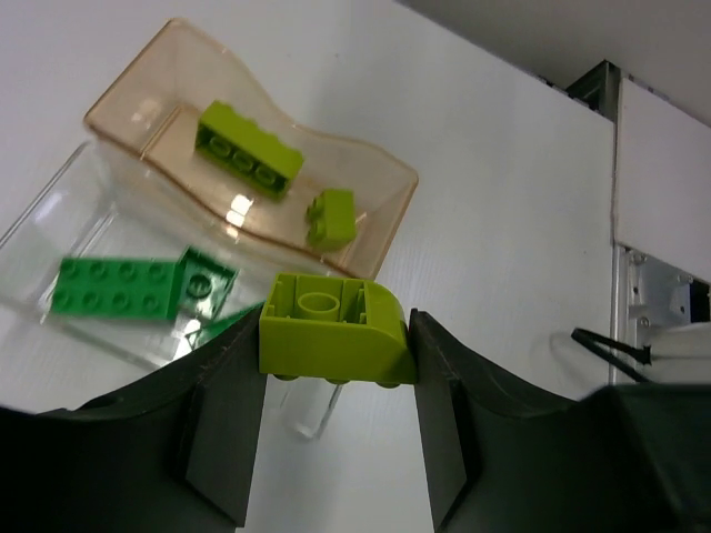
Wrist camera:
Question: Which lies at a shorter distance from the camera: the tan-orange container or the yellow-green lego?
Answer: The yellow-green lego

